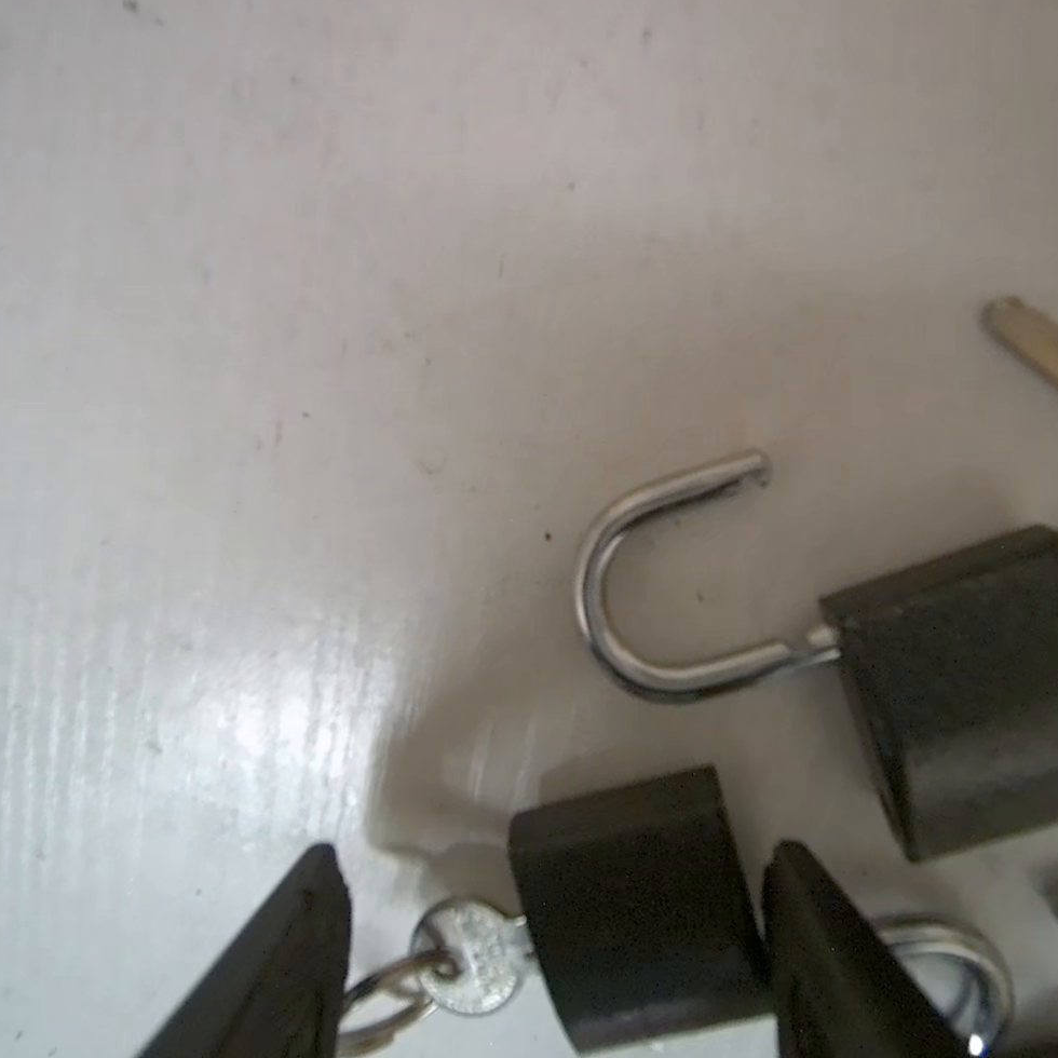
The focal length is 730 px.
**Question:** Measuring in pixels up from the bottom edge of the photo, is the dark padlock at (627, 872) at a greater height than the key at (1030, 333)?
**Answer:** No.

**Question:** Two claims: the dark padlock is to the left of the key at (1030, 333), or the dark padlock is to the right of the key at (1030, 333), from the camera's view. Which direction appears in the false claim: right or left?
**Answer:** Right.

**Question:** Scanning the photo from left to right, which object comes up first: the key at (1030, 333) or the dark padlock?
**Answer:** The dark padlock.

